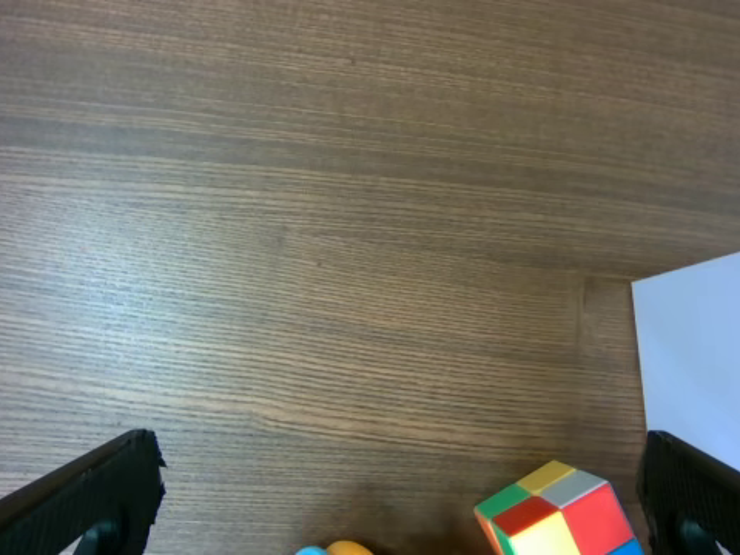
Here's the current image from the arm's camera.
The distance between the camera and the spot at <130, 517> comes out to 8.8cm.
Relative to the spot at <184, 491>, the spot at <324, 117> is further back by 3.9cm.
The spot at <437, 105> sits 28.2cm from the camera.
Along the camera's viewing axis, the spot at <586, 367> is 26.0cm out.
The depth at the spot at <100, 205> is 25.8cm.
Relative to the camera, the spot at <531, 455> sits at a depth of 25.0cm.
